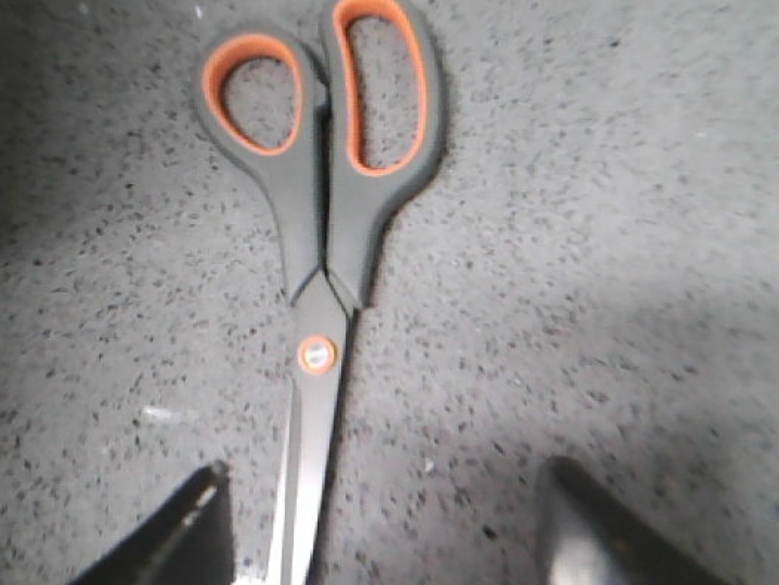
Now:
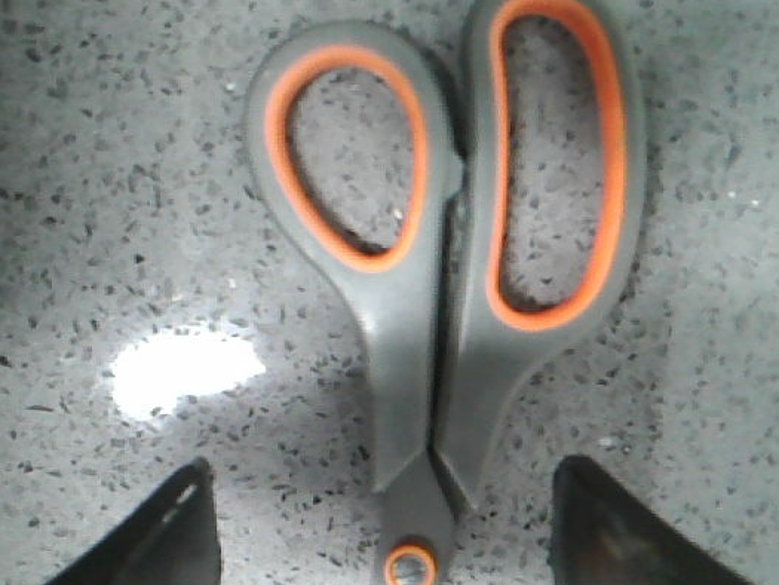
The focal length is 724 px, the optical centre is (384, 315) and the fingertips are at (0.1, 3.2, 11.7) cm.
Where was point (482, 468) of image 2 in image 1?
[361, 274]
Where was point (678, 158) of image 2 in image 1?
[469, 79]
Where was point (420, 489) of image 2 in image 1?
[319, 296]
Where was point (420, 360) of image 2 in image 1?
[310, 207]
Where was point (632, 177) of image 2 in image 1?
[431, 79]
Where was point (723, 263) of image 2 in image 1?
[511, 135]
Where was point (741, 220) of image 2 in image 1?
[517, 108]
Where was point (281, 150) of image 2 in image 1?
[215, 99]
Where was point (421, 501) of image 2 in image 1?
[319, 303]
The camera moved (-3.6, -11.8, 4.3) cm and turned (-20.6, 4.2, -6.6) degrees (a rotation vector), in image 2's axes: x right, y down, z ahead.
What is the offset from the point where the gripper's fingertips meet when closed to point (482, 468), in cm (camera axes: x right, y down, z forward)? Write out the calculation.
Same point in image 1: (361, 274)
Lens distortion: small
Without the rotation = (361, 274) rotated by (20.6, -4.2, 6.6) degrees = (324, -11)
Parallax in y = -11 - 468 = -479 px
Pixels from centre = -11 - 315 = -326 px
Depth = (focal length × move down - pixels from centre × move ahead) / parallax = (724 × (-11.8) - (-326) × 4.3) / (-479) = (-8543.2 - (-1401.8)) / (-479) = -7141.4 / (-479) = 14.9 cm
Right of the camera = (x - centre x) × depth / focal length = (482 - 384) × 14.9 / 724 = 2.0 cm
Down from the camera = (y - centre y) × depth / focal length = (468 - 315) × 14.9 / 724 = 3.1 cm
From the fingertips = (right, down, depth) - fingertips = (2.0, 3.1, 14.9) - (0.1, 3.2, 11.7) = (1.9, -0.1, 3.2) cm
Between the fingers? no
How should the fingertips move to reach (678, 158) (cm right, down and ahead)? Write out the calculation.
Same point in image 1: (469, 79)
Lens distortion: small
Without the rotation = (469, 79) rotated by (20.6, -4.2, 6.6) degrees = (476, -248)
Parallax in y = -248 - 158 = -406 px
Pixels from centre = -248 - 315 = -563 px
Depth = (focal length × move down - pixels from centre × move ahead) / parallax = (724 × (-11.8) - (-563) × 4.3) / (-406) = (-8543.2 - (-2420.9)) / (-406) = -6122.3 / (-406) = 15.1 cm
Right of the camera = (x - centre x) × depth / focal length = (678 - 384) × 15.1 / 724 = 6.1 cm
Down from the camera = (y - centre y) × depth / focal length = (158 - 315) × 15.1 / 724 = -3.3 cm
From the fingertips = (right, down, depth) - fingertips = (6.1, -3.3, 15.1) - (0.1, 3.2, 11.7) = (6.0, -6.5, 3.4) cm
Between the fingers? no
